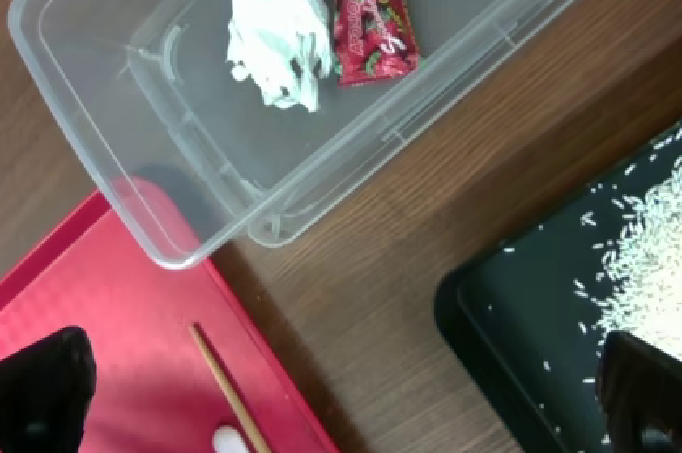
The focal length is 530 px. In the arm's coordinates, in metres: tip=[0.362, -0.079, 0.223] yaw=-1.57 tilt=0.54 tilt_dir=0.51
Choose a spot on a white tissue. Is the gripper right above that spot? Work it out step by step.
White tissue: pixel (279, 10)
Spot straight below the gripper: (454, 232)
Offset right in the picture ≈ -0.101 m
Offset up in the picture ≈ 0.134 m
Picture right, in the arm's axes = (cos(yaw), sin(yaw)) = (cos(-1.57), sin(-1.57)) = (0.001, -1.000)
Picture up, in the arm's axes = (-sin(yaw), cos(yaw)) = (1.000, 0.001)
Move = offset right · picture right + offset up · picture up = -0.101 · (0.001, -1.000) + 0.134 · (1.000, 0.001) = (0.134, 0.101) m
New position = tip + move = (0.362, -0.079) + (0.134, 0.101) = (0.496, 0.022) m
Length of the move = √(0.134² + 0.101²) = 0.168 m
Lined up (within 0.02 m)? 0.168 ≥ 0.02, so no
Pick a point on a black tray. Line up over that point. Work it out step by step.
Black tray: pixel (509, 308)
Spot straight below the gripper: (454, 232)
Offset right in the picture ≈ 0.031 m
Offset up in the picture ≈ -0.043 m
Picture right, in the arm's axes = (cos(yaw), sin(yaw)) = (cos(-1.57), sin(-1.57)) = (0.001, -1.000)
Picture up, in the arm's axes = (-sin(yaw), cos(yaw)) = (1.000, 0.001)
Move = offset right · picture right + offset up · picture up = 0.031 · (0.001, -1.000) + (-0.043) · (1.000, 0.001) = (-0.043, -0.031) m
New position = tip + move = (0.362, -0.079) + (-0.043, -0.031) = (0.319, -0.110) m
Length of the move = √((-0.043)² + (-0.031)²) = 0.053 m
Lined up before moving (within 0.02 m)? 0.053 ≥ 0.02, so no
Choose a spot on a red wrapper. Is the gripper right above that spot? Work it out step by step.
Red wrapper: pixel (373, 33)
Spot straight below the gripper: (454, 232)
Offset right in the picture ≈ -0.045 m
Offset up in the picture ≈ 0.118 m
Picture right, in the arm's axes = (cos(yaw), sin(yaw)) = (cos(-1.57), sin(-1.57)) = (0.001, -1.000)
Picture up, in the arm's axes = (-sin(yaw), cos(yaw)) = (1.000, 0.001)
Move = offset right · picture right + offset up · picture up = -0.045 · (0.001, -1.000) + 0.118 · (1.000, 0.001) = (0.118, 0.045) m
New position = tip + move = (0.362, -0.079) + (0.118, 0.045) = (0.480, -0.034) m
Length of the move = √(0.118² + 0.045²) = 0.126 m
Lined up (within 0.02 m)? 0.126 ≥ 0.02, so no
